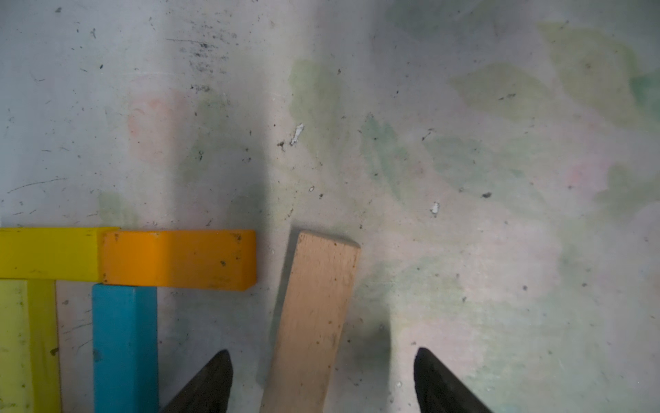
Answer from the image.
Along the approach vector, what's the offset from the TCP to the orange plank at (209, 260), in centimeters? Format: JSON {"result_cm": 3.4}
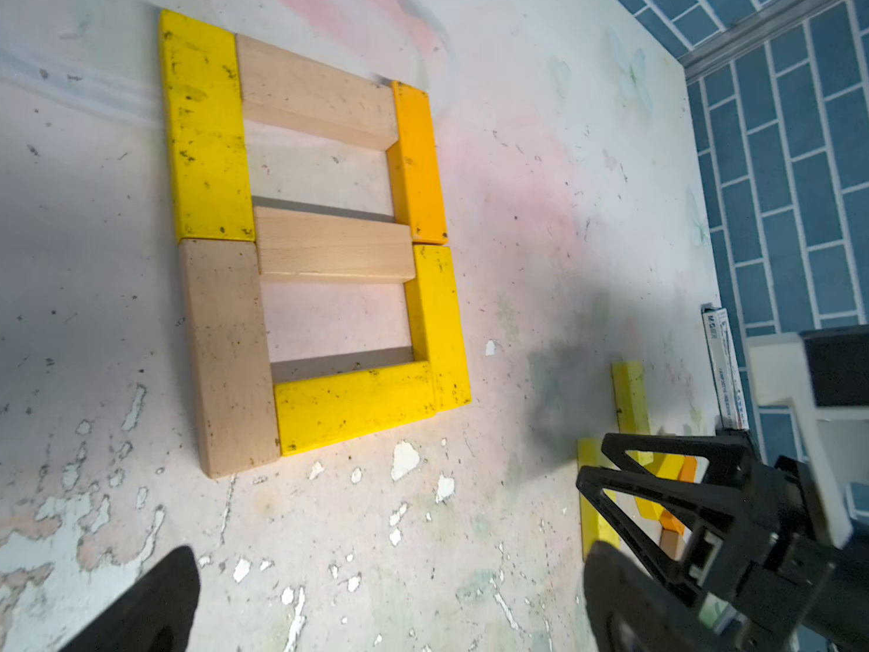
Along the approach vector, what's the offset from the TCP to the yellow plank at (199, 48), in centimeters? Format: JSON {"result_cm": 13.8}
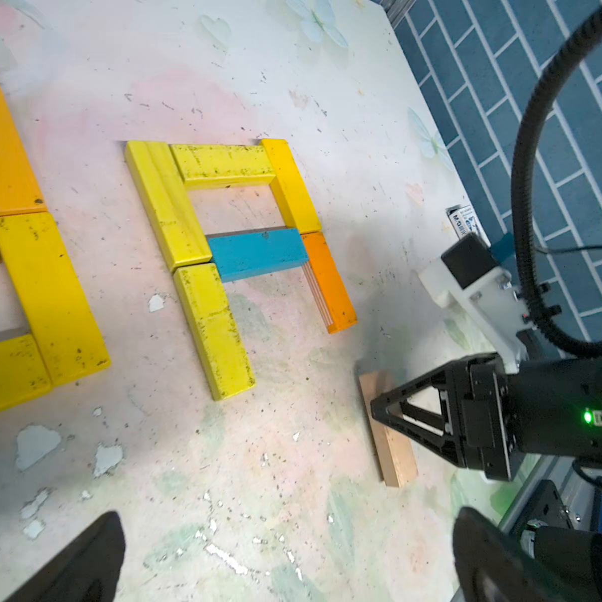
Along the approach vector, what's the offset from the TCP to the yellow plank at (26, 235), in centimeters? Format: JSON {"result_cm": 12.4}
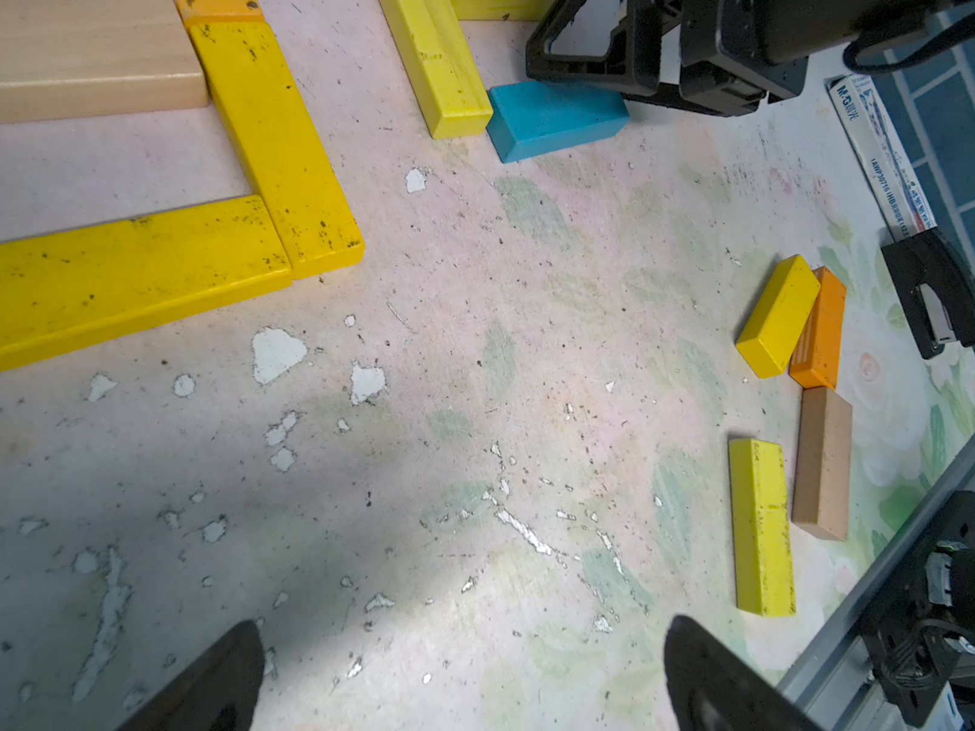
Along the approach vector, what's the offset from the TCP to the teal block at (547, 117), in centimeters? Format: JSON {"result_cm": 18.1}
